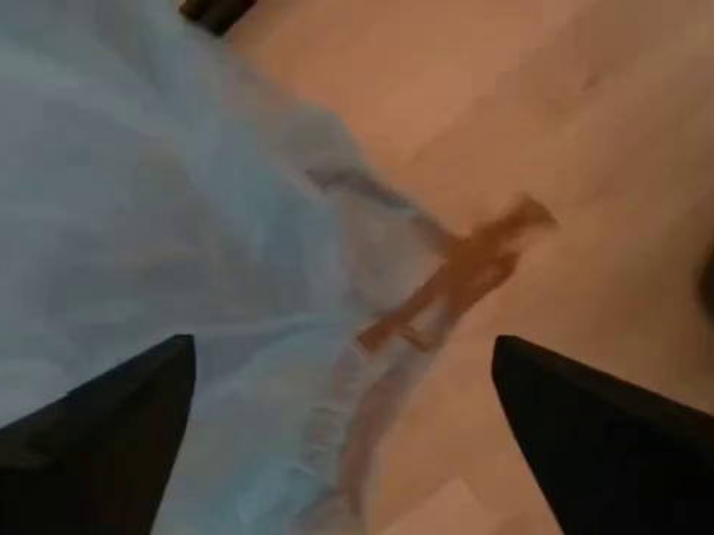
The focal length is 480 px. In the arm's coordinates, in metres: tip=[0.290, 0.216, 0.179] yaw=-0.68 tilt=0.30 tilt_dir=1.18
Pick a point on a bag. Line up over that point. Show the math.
Bag: pixel (52, 208)
Going straight down, the gripper lands at: (352, 285)
Offset right in the picture ~ -0.177 m
Offset up in the picture ~ 0.046 m
Picture right, in the arm's axes = (cos(yaw), sin(yaw)) = (cos(-0.68), sin(-0.68)) = (0.778, -0.629)
Picture up, in the arm's axes = (-sin(yaw), cos(yaw)) = (0.629, 0.778)
Move = offset right * picture right + offset up * picture up = -0.177 * (0.778, -0.629) + 0.046 * (0.629, 0.778) = (-0.109, 0.147) m
New position = tip + move = (0.290, 0.216) + (-0.109, 0.147) = (0.181, 0.363) m
Length of the move = sqrt((-0.109)**2 + 0.147**2) = 0.183 m
Already lined up (within 0.02 m)? 0.183 >= 0.02, so no
